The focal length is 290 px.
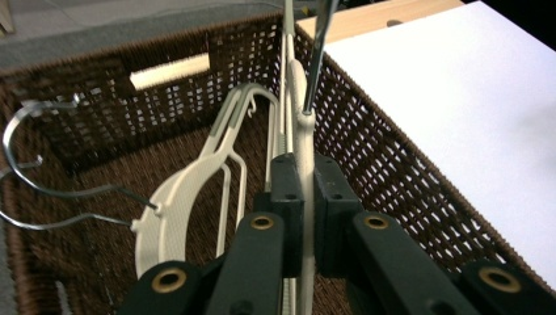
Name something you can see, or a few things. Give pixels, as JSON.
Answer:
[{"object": "cream hanger", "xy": [302, 141]}]

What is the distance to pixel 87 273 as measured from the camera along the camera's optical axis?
0.723 feet

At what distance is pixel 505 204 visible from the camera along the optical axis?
358 millimetres

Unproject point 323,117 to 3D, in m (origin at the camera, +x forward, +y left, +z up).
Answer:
(0.304, -0.048, 0.043)

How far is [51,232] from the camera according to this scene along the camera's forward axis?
0.189 m

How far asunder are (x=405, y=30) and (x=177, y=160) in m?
0.485

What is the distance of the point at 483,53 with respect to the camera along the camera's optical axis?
1.759 ft

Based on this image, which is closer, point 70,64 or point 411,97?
point 70,64

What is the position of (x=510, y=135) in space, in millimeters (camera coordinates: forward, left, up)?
(427, -352, 33)

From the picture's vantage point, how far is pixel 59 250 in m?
0.188

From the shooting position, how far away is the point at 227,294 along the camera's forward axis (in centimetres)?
5.0

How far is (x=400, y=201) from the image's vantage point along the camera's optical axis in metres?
0.253

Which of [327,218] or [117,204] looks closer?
[327,218]

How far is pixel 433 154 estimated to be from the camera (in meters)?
0.383

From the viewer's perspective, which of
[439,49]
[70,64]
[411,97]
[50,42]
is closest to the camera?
[70,64]

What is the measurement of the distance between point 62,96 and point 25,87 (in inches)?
0.96

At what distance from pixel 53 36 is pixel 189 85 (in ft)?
4.850

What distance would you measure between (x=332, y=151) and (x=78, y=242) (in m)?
0.250
